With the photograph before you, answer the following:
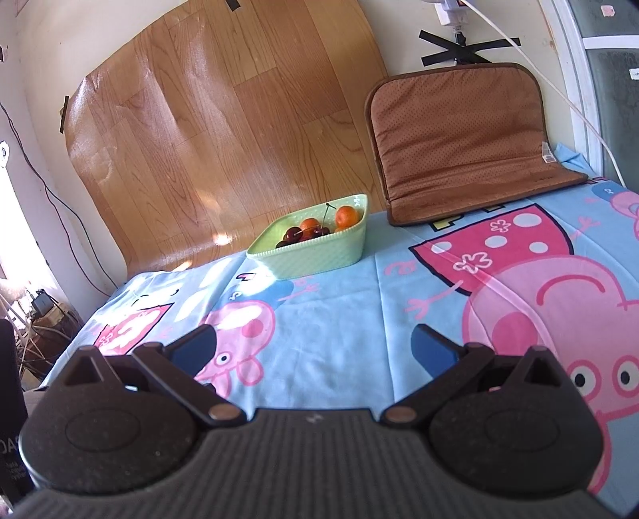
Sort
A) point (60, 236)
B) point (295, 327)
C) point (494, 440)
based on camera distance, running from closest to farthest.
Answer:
point (494, 440)
point (295, 327)
point (60, 236)

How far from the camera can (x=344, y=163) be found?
55.1 centimetres

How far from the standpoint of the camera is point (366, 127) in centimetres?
51.0

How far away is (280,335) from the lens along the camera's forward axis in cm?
30.9

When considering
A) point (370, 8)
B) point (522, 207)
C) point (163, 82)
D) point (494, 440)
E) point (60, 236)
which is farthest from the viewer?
point (60, 236)

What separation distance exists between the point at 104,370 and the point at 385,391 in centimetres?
19.2

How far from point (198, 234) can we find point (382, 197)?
0.420 m

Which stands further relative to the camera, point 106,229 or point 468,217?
point 106,229

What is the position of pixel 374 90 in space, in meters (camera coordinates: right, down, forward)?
(0.111, -0.291, 0.460)

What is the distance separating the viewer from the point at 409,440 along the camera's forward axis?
0.047m

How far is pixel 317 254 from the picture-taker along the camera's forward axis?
37.9 cm

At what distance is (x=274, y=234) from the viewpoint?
1.667 feet

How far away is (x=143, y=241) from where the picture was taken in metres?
0.690

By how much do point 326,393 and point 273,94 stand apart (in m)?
0.481

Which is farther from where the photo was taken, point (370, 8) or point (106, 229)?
point (106, 229)

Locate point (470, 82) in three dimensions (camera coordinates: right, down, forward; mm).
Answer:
(290, -316, 419)

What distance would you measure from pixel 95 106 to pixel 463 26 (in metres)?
0.815

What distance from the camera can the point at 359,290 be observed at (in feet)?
1.080

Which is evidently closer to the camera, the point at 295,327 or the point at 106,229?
the point at 295,327

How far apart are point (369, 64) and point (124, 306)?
0.699m

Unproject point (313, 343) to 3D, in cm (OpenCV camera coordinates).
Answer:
(0.2, 8.4, 28.0)

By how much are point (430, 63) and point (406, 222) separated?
31.5 centimetres

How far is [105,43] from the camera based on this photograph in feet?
1.433
